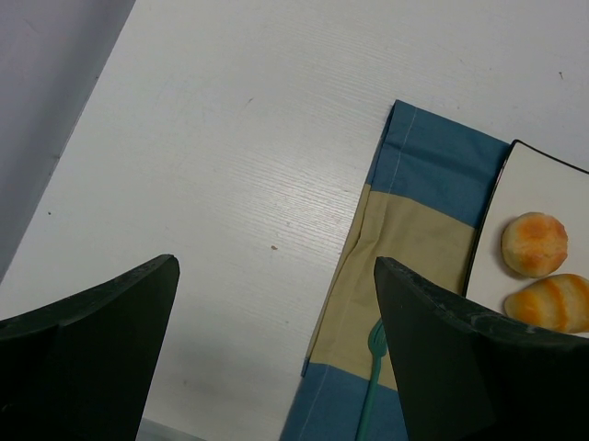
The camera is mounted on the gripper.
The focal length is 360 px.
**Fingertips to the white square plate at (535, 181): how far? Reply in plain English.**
The distance separating the white square plate at (535, 181) from the fingertips is 38.5 centimetres.

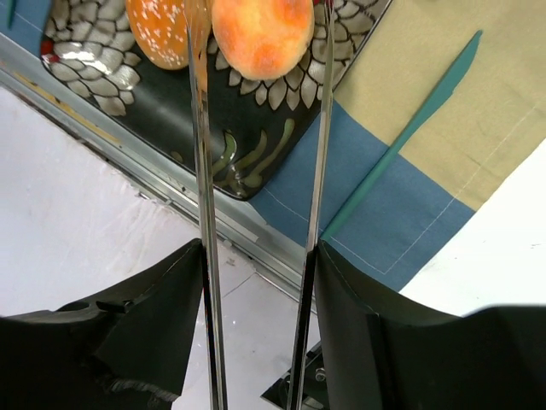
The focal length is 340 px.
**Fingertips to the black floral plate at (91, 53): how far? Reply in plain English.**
The distance separating the black floral plate at (91, 53) from the fingertips is 21.0 centimetres.

